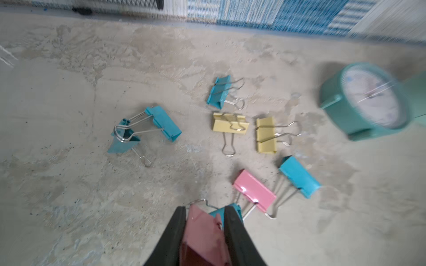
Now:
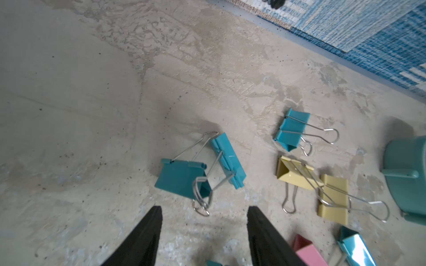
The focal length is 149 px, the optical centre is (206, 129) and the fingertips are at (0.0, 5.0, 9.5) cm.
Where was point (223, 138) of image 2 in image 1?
[156, 108]
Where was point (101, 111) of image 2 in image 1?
[67, 114]
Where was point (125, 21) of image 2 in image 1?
[78, 53]
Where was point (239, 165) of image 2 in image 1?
[173, 125]
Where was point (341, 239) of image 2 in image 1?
[280, 165]
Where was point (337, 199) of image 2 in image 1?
[267, 134]
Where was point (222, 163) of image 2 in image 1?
[154, 124]
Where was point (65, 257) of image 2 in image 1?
[50, 212]
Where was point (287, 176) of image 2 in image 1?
[215, 124]
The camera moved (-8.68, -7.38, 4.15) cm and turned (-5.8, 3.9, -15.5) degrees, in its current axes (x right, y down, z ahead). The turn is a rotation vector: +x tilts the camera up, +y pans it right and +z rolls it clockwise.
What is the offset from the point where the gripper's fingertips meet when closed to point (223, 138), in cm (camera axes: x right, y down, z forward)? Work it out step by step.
Same point in image 1: (156, 108)
Lens distortion: small
Corrected for the turn = (156, 108) rotated by (5.8, -3.9, 15.5) degrees = (153, 77)
Parallax in x = 153 - 223 = -70 px
Pixels from centre = 153 - 206 = -53 px
Depth = (focal length * move right - pixels from centre * move ahead) / parallax = (149 * (-8.68) - (-53) * 4.15) / (-70) = (-1293.32 - (-219.95)) / (-70) = -1073.37 / (-70) = 15.3 cm
Right of the camera = (x - centre x) * depth / focal length = (223 - 206) * 15.3 / 149 = 1.7 cm
Down from the camera = (y - centre y) * depth / focal length = (138 - 129) * 15.3 / 149 = 0.9 cm
Offset = (right, down, depth) - fingertips = (1.7, 0.9, 15.3) - (0.0, 5.0, 9.5) = (1.7, -4.1, 5.8) cm
Between the fingers? no
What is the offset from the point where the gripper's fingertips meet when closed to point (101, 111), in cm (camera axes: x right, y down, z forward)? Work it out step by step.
Same point in image 1: (67, 114)
Lens distortion: small
Corrected for the turn = (67, 114) rotated by (5.8, -3.9, 15.5) degrees = (55, 55)
Parallax in y = 55 - 111 = -56 px
Pixels from centre = 55 - 129 = -74 px
Depth = (focal length * move down - pixels from centre * move ahead) / parallax = (149 * (-7.38) - (-74) * 4.15) / (-56) = (-1099.62 - (-307.1)) / (-56) = -792.52 / (-56) = 14.2 cm
Right of the camera: about -9.9 cm
Down from the camera: about -1.6 cm
Offset = (right, down, depth) - fingertips = (-9.9, -1.6, 14.2) - (0.0, 5.0, 9.5) = (-9.9, -6.6, 4.7) cm
Between the fingers? no
